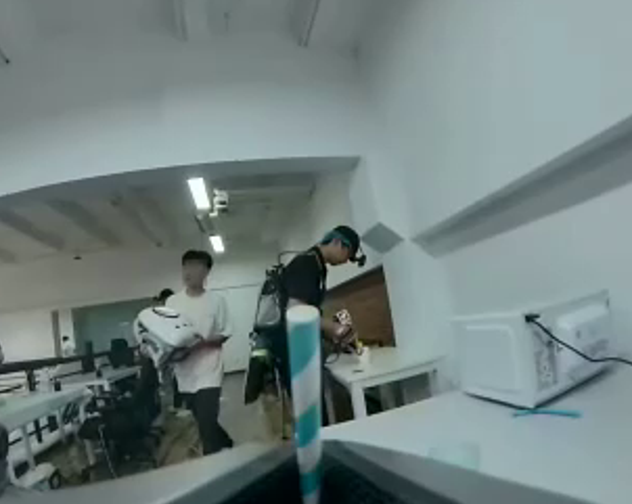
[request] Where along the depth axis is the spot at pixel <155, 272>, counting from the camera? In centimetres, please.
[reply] 510.8
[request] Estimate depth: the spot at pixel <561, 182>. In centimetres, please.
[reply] 106.5
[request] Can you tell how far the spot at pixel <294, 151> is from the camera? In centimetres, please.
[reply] 203.2
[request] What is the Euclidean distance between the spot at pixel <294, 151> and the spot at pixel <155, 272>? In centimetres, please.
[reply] 417.2
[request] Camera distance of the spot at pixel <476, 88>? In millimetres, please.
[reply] 1285
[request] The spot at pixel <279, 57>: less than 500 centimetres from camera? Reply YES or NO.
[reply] YES.
